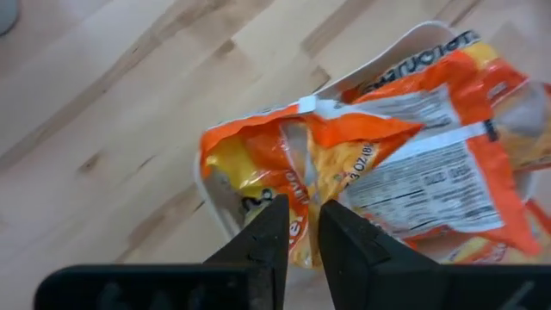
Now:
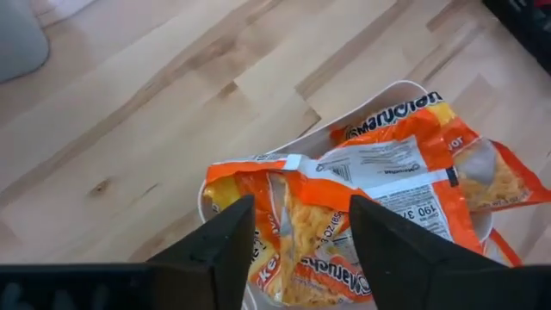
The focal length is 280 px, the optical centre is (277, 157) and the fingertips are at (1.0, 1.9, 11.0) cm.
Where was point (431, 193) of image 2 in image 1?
[465, 151]
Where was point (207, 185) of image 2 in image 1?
[207, 154]
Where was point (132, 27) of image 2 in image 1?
out of view
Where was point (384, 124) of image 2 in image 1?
[407, 74]
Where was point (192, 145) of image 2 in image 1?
[187, 112]
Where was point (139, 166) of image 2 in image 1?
[130, 138]
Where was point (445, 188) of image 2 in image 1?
[482, 144]
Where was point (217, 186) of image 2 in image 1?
[220, 152]
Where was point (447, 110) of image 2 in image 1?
[486, 50]
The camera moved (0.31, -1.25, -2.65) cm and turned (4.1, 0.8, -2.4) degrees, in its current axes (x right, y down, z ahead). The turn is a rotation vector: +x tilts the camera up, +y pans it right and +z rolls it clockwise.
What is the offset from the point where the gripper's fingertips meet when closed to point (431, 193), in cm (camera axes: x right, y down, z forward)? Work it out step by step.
Same point in image 1: (465, 151)
Lens distortion: small
Corrected for the turn = (465, 151) rotated by (-4.1, -0.8, 2.4) degrees = (459, 179)
Disparity in x = 459 - 431 = 28 px
Pixels from centre = 459 - 277 = 182 px
Depth = (focal length * move right - pixels from centre * move ahead) / disparity = (280 * 0.31 - 182 * (-2.65)) / 28 = (86.8 - (-482.3)) / 28 = 569.1 / 28 = 20.3 cm
Right of the camera = (x - centre x) * depth / focal length = (431 - 277) * 20.3 / 280 = 11.2 cm
Down from the camera = (y - centre y) * depth / focal length = (193 - 157) * 20.3 / 280 = 2.6 cm
Offset = (right, down, depth) - fingertips = (11.2, 2.6, 20.3) - (1.0, 1.9, 11.0) = (10.2, 0.7, 9.3) cm
Between the fingers? no
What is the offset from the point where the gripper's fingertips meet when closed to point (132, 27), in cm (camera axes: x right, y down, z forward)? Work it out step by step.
Same point in image 1: out of view, so can't triangulate
Depth by eye: about 26.8 cm
Right of the camera: about -14.1 cm
Down from the camera: about -12.6 cm
Offset = (right, down, depth) - fingertips = (-14.1, -12.6, 26.8) - (1.0, 1.9, 11.0) = (-15.1, -14.5, 15.8) cm
Between the fingers? no
